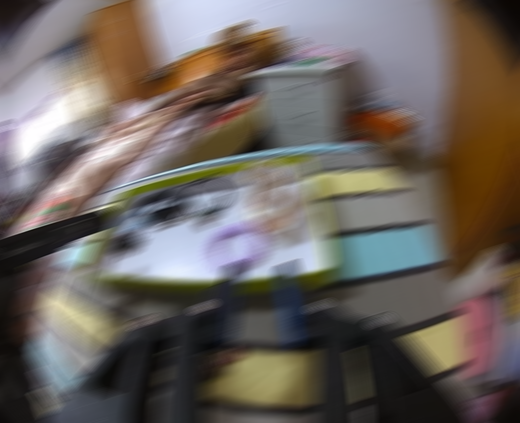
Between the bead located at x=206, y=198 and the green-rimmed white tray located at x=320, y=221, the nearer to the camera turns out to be the green-rimmed white tray.
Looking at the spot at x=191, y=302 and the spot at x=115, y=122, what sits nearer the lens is the spot at x=191, y=302.
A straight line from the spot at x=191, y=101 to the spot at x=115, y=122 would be 79 inches long.
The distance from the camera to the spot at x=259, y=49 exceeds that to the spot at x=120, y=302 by 29 inches.
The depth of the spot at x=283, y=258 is 7 inches.
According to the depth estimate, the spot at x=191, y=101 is 30 inches from the camera.
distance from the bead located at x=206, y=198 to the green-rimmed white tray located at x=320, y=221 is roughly 6 inches
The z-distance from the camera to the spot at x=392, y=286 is 5 inches.
